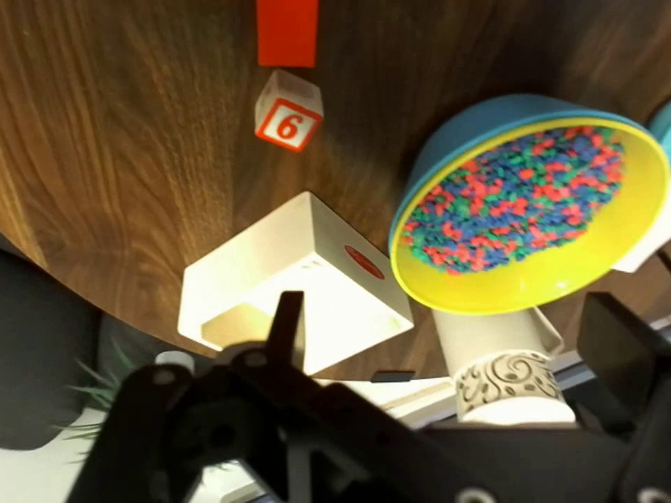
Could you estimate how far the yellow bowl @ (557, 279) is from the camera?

Approx. 390 mm.

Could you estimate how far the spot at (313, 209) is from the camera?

Approx. 368 mm.

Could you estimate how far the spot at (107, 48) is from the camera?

Approx. 281 mm.

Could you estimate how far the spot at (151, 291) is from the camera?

Approx. 452 mm.

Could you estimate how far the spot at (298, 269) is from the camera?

Approx. 348 mm.

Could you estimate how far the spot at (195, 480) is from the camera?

Approx. 111 mm.

